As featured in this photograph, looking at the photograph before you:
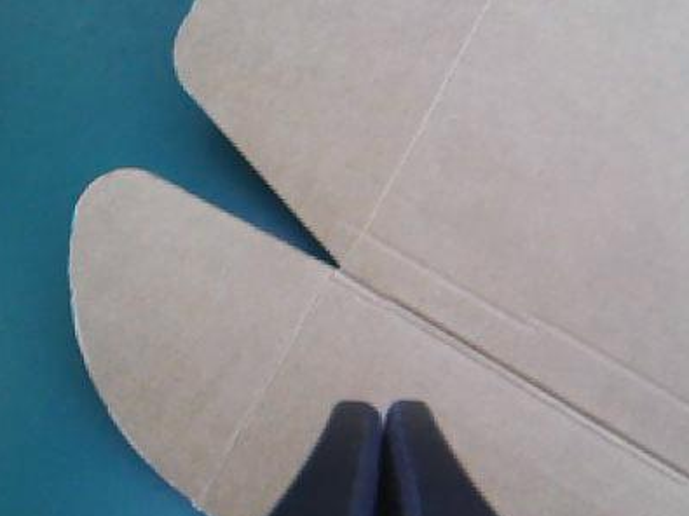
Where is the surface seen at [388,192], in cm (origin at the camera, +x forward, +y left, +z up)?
(30.6, -1.6, 2.3)

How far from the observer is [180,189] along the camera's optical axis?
338 mm

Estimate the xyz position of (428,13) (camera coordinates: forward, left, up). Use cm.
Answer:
(30.1, -3.0, 8.6)

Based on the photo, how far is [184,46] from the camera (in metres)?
0.327

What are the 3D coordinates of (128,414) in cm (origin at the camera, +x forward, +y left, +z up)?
(32.0, 7.9, -5.7)

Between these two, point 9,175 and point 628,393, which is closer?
point 628,393

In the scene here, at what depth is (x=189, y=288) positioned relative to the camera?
1.093ft

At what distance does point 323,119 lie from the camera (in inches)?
12.27

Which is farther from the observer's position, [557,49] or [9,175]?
[9,175]

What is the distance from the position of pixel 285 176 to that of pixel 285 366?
0.231 feet

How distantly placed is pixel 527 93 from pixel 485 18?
0.099 feet

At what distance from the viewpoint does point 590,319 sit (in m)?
0.288

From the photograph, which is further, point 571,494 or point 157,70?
point 157,70

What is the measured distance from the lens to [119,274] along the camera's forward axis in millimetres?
337

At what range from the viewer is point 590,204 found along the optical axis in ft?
0.943

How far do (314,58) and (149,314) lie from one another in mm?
115

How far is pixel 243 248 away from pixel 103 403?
76 millimetres

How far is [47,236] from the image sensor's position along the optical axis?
0.342m

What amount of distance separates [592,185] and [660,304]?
4.5 cm

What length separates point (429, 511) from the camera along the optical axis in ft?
0.292

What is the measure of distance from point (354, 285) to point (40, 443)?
0.416ft
